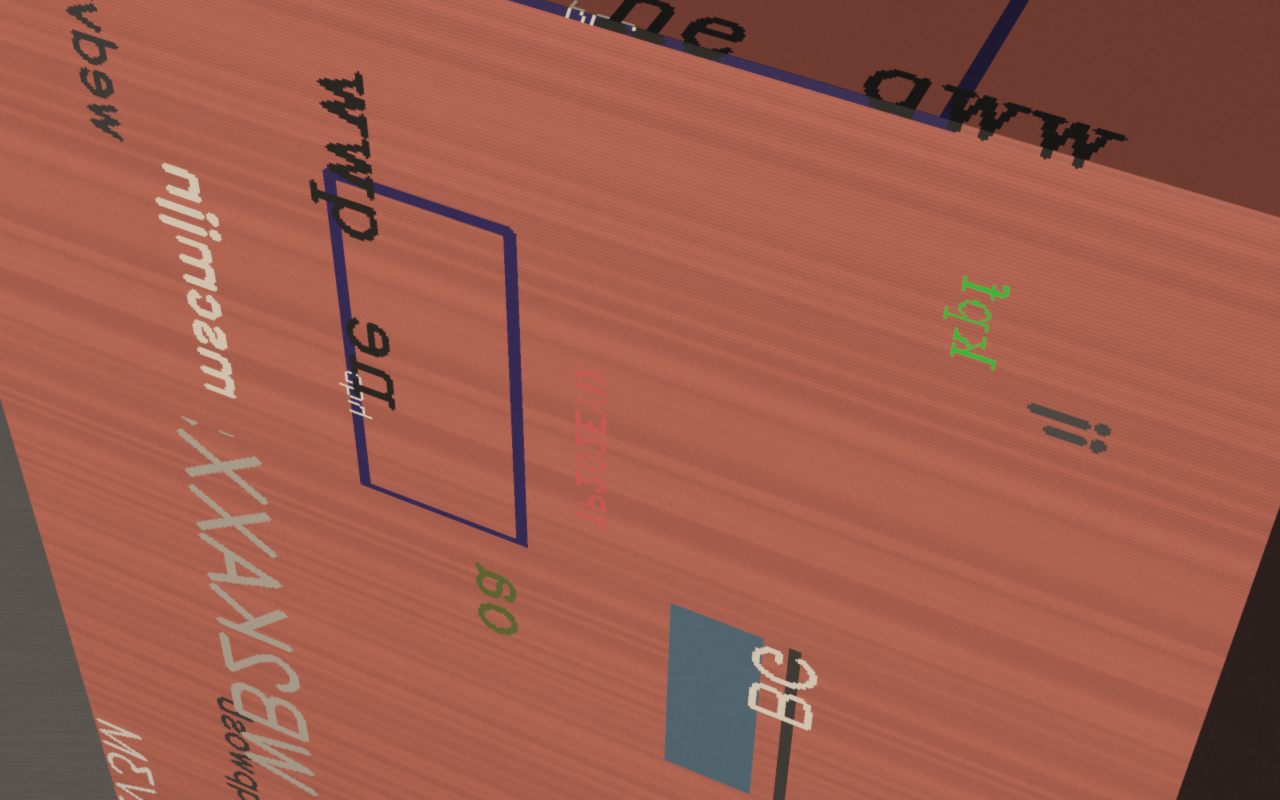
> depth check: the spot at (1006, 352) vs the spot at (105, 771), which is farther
the spot at (105, 771)
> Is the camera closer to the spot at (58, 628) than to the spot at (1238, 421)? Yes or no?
no
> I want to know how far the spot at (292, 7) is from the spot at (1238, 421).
0.122 meters
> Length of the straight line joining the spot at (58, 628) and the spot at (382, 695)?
0.208 meters
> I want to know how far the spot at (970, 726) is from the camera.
0.289 meters
